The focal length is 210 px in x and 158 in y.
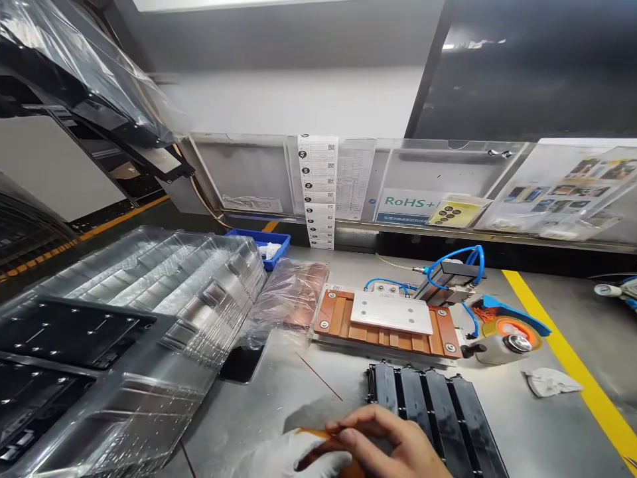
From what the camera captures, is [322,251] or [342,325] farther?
[322,251]

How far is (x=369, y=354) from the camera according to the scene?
0.490 metres

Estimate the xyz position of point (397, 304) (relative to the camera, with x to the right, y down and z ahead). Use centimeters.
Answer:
(18.6, 20.1, 48.4)

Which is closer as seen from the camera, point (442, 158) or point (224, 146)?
point (442, 158)

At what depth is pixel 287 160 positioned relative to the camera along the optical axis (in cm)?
54.0

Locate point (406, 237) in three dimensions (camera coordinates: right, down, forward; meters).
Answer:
(0.457, -0.011, 1.077)

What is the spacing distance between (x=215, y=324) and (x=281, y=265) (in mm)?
303

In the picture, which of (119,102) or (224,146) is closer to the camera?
(119,102)

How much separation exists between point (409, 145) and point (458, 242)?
0.819m

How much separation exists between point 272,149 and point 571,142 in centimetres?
61.9

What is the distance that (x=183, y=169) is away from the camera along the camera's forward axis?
544 millimetres

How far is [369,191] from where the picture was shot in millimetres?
569

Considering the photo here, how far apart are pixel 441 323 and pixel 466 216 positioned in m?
0.365

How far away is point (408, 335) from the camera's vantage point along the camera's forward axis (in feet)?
1.469

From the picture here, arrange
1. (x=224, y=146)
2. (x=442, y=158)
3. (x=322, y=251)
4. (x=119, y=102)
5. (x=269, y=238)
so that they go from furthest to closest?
(x=322, y=251) > (x=269, y=238) > (x=224, y=146) > (x=442, y=158) > (x=119, y=102)

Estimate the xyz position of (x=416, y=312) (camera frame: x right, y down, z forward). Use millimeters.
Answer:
(220, 217, 463)

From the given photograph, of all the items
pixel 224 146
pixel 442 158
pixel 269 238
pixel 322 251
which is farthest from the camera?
pixel 322 251

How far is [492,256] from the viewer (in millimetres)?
1469

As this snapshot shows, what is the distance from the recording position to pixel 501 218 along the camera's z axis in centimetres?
54.6

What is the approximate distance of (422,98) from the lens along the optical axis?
0.407 meters

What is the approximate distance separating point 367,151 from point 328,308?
49.5cm

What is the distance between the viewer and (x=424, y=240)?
1.018 meters

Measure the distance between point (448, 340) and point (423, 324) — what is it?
68 millimetres
